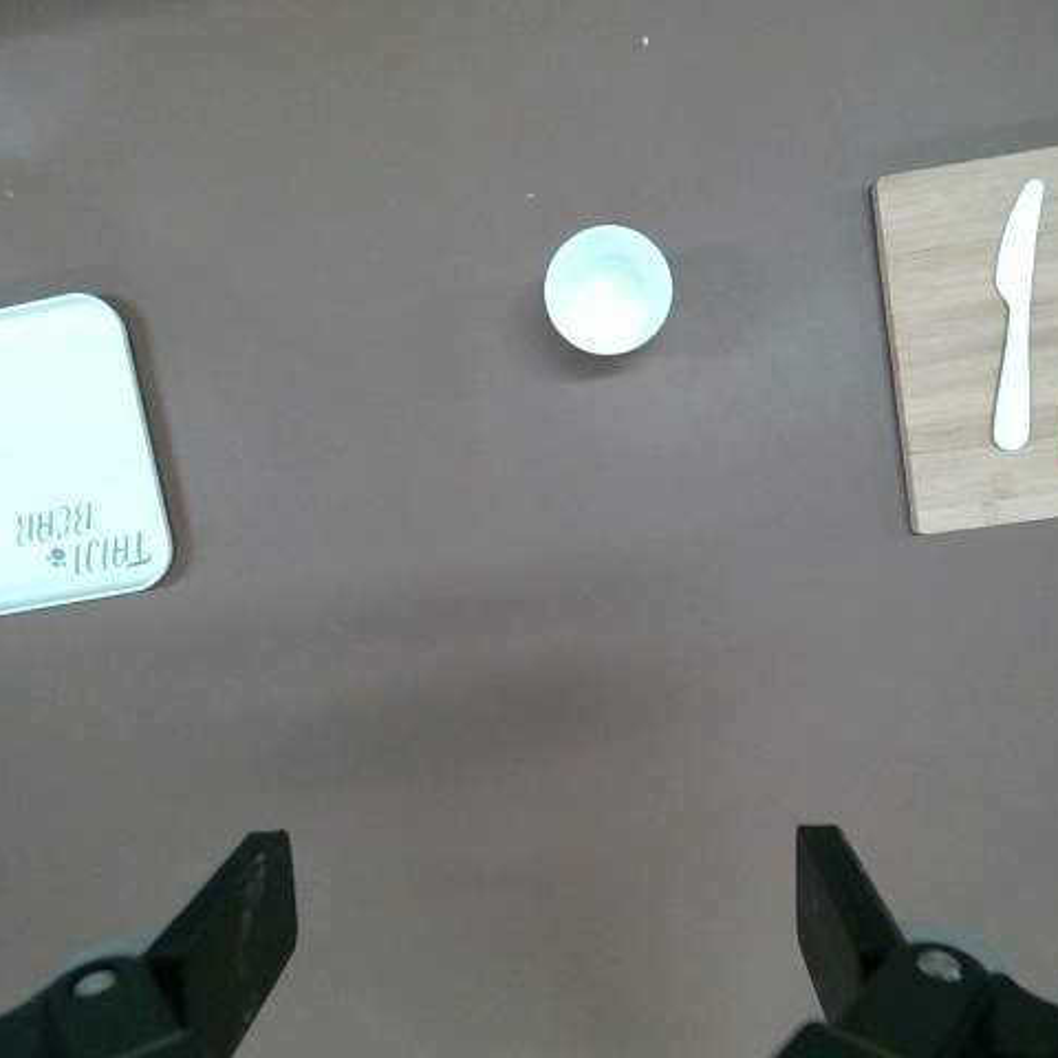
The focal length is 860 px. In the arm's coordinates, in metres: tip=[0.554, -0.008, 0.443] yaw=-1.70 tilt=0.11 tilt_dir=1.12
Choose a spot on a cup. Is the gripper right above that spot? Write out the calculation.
Cup: pixel (607, 292)
Where the gripper would land: (644, 565)
Gap right in the image ≈ -0.021 m
Gap up in the image ≈ 0.183 m
Image right, in the arm's axes = (cos(yaw), sin(yaw)) = (cos(-1.70), sin(-1.70)) = (-0.129, -0.992)
Image up, in the arm's axes = (-sin(yaw), cos(yaw)) = (0.992, -0.129)
Move = gap right × image right + gap up × image up = -0.021 × (-0.129, -0.992) + 0.183 × (0.992, -0.129) = (0.184, -0.003) m
Goal = tip + move = (0.554, -0.008) + (0.184, -0.003) = (0.738, -0.011) m
Length of the move = √(0.184² + (-0.003)²) = 0.184 m
Lined up (within 0.02 m)? 0.184 ≥ 0.02, so no
